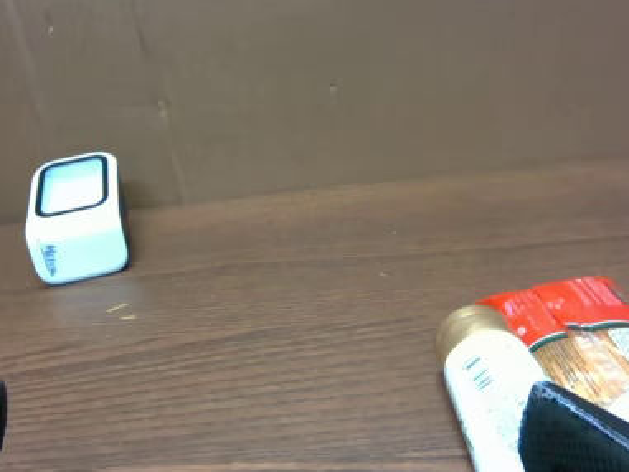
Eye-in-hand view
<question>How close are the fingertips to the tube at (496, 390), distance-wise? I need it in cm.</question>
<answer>22.2</answer>
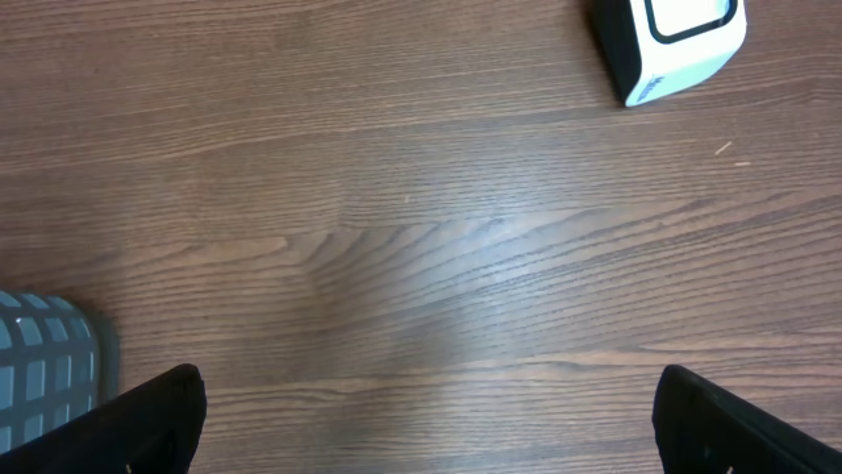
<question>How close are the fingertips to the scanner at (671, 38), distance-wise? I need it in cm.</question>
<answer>34.7</answer>
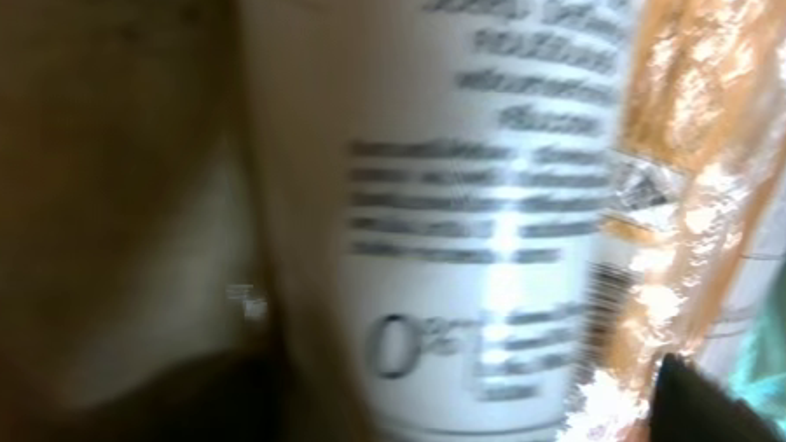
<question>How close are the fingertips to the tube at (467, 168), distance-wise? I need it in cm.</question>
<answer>5.2</answer>
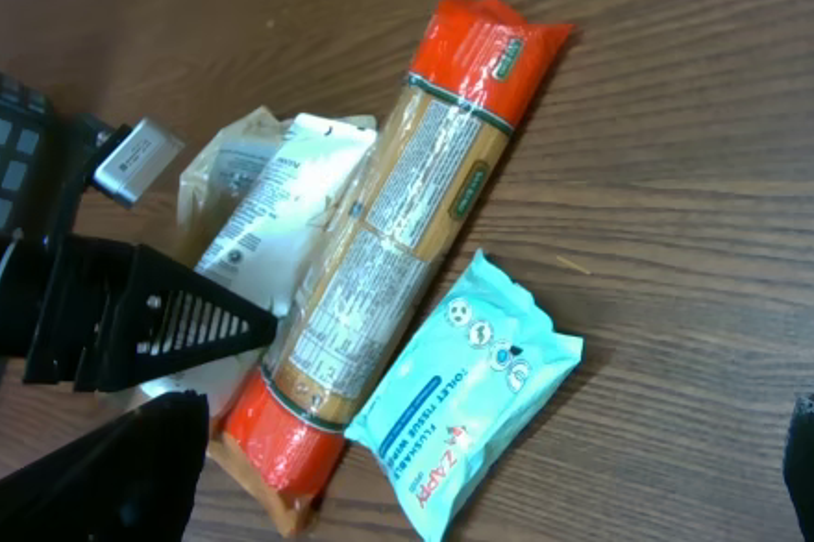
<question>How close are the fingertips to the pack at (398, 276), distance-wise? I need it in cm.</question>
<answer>22.4</answer>
